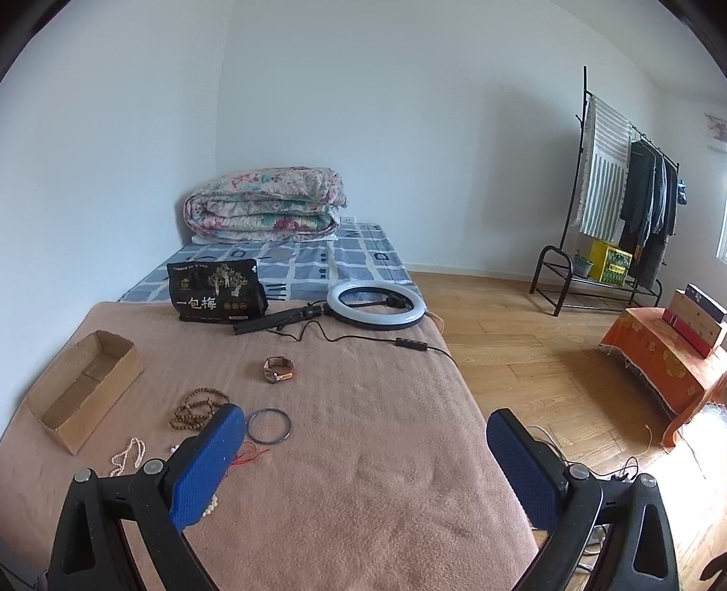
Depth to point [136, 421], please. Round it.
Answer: Depth: 35 cm.
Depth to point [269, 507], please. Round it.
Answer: Depth: 28 cm.
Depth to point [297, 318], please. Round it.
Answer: Depth: 67 cm.
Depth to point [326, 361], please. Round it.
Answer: Depth: 56 cm.
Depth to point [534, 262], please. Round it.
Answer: Depth: 196 cm.
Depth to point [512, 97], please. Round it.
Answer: Depth: 142 cm.
